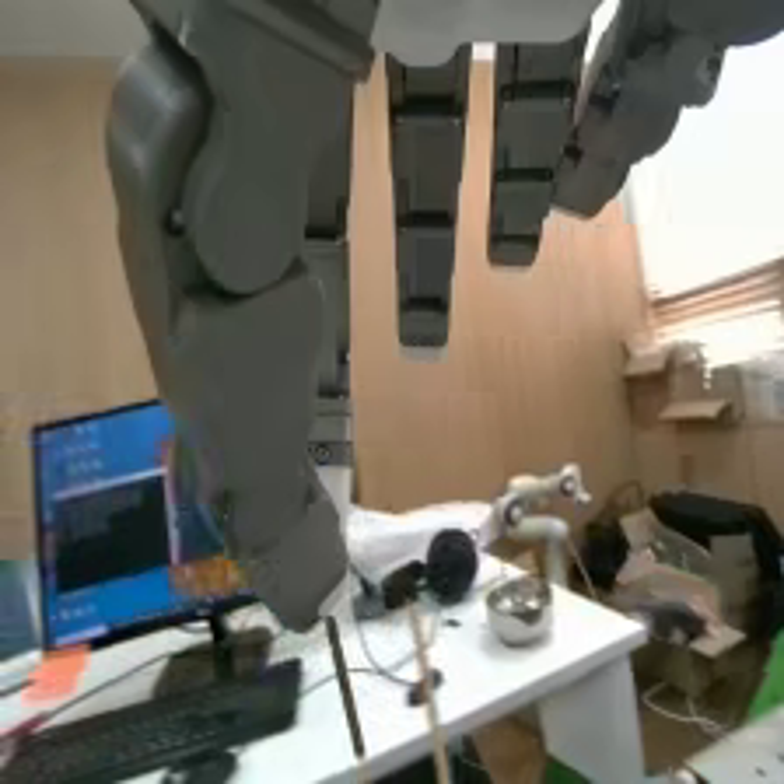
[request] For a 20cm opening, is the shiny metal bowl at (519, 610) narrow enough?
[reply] yes
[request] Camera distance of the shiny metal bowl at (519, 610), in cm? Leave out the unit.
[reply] 75.4
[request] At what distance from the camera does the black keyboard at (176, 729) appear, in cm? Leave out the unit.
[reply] 70.3
